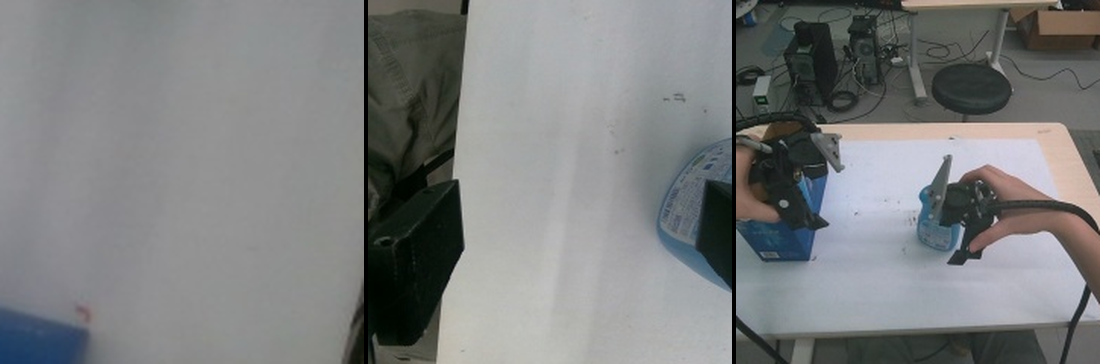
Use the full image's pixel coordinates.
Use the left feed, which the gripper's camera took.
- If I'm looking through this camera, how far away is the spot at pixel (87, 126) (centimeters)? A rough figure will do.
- 33 cm
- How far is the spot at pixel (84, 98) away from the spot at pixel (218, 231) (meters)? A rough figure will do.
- 0.10 m
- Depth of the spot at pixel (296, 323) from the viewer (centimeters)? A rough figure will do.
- 33 cm
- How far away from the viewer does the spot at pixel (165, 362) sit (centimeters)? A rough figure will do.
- 33 cm
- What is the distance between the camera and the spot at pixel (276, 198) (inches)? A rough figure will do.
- 13 in
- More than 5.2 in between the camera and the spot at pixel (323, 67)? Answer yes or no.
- Yes
